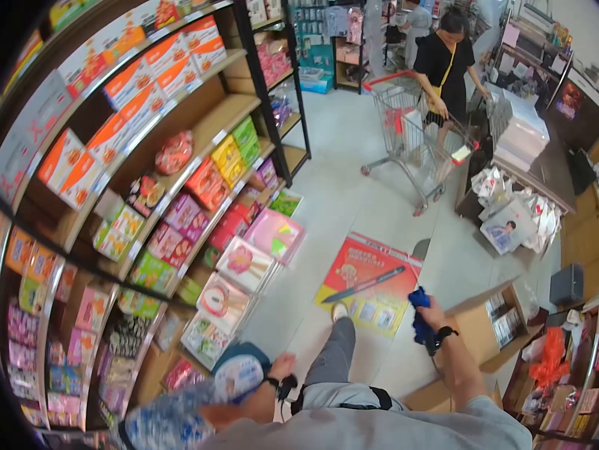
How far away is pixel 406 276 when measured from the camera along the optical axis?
135.3 centimetres

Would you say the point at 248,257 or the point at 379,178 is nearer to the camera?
the point at 248,257

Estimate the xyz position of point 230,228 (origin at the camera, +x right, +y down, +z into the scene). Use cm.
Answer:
(-45.0, 2.2, 145.2)

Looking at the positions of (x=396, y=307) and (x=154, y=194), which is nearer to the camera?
(x=154, y=194)

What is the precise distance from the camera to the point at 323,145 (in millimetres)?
1992

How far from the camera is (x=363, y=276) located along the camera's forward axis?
1413mm

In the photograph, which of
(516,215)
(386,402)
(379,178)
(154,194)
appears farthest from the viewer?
(379,178)

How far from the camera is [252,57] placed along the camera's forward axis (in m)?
0.901

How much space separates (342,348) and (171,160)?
1.098 m

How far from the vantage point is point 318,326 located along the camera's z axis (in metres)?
1.275

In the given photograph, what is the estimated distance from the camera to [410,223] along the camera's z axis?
1.487m

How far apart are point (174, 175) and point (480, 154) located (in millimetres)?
2105

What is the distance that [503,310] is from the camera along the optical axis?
82.9cm

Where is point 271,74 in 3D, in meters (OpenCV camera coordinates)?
(-0.174, -0.815, 1.057)

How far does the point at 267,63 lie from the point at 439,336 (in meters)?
1.360

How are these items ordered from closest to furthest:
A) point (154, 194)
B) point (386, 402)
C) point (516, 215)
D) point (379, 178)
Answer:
point (386, 402), point (154, 194), point (516, 215), point (379, 178)

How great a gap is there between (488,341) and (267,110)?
5.352 ft

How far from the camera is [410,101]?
1.192 metres

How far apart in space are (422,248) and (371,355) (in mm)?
787

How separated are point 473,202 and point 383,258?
30.06 inches

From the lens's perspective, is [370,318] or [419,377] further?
[370,318]

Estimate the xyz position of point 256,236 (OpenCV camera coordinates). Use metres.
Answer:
(-0.290, 0.072, 1.525)

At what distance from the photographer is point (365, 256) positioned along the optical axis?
58.42 inches
